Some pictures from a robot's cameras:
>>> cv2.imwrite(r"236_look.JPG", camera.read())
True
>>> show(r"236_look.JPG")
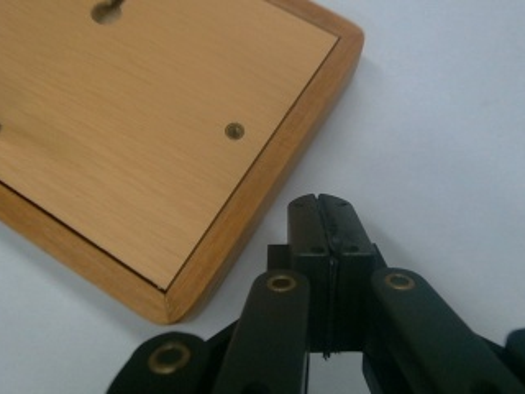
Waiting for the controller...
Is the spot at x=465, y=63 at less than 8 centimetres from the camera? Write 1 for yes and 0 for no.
0

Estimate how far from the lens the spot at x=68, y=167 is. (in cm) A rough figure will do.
12 centimetres

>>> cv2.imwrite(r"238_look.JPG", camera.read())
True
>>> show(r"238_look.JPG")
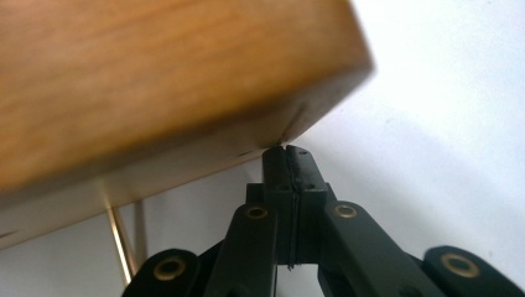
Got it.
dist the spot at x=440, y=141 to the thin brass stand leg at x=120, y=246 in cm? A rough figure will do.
17 centimetres

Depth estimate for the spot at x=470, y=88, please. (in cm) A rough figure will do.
15 centimetres

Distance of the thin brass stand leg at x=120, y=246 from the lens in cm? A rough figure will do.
13 centimetres

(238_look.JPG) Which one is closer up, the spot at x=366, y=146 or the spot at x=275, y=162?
The spot at x=275, y=162

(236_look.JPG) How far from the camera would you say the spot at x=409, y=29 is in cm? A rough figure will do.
15 centimetres

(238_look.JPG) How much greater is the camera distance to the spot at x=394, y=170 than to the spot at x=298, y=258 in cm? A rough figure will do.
6 centimetres

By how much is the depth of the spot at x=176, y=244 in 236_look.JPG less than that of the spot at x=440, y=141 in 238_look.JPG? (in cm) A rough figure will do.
3 centimetres

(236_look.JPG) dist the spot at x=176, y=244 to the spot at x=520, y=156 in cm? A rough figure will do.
14 centimetres

